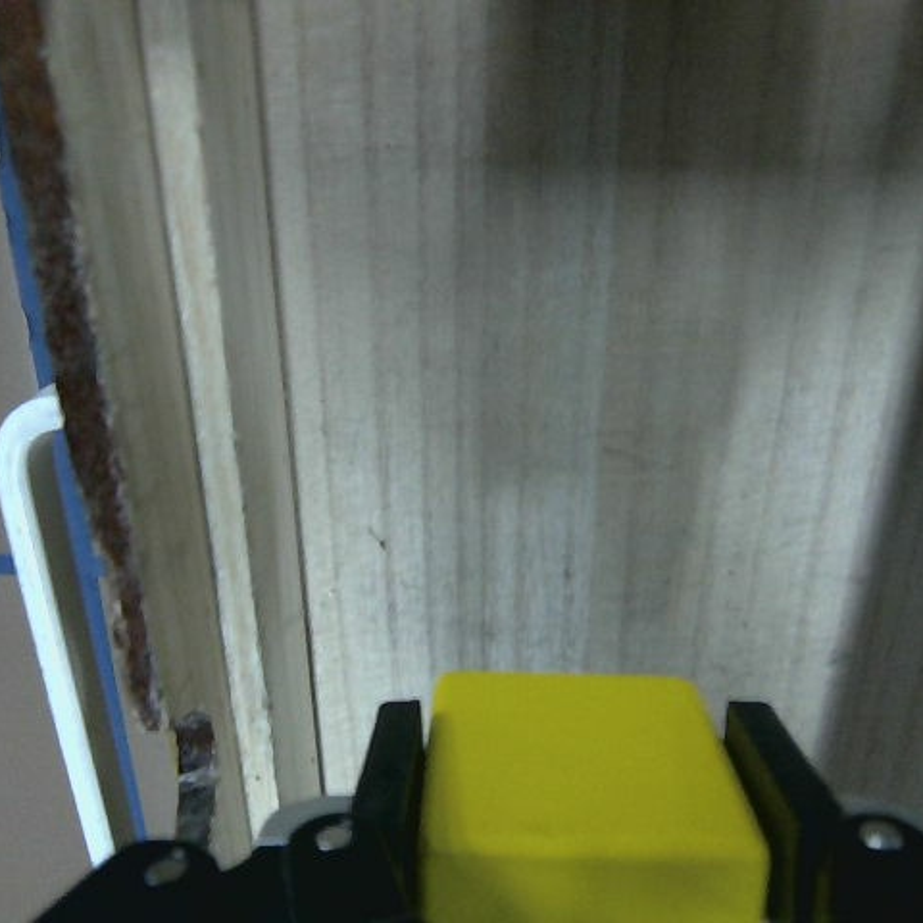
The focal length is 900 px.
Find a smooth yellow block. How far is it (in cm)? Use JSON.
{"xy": [583, 797], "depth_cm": 12.2}
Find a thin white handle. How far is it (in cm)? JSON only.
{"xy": [27, 427], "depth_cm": 18.5}
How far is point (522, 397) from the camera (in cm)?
21.8
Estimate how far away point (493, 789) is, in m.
0.123
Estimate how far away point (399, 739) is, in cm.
13.5
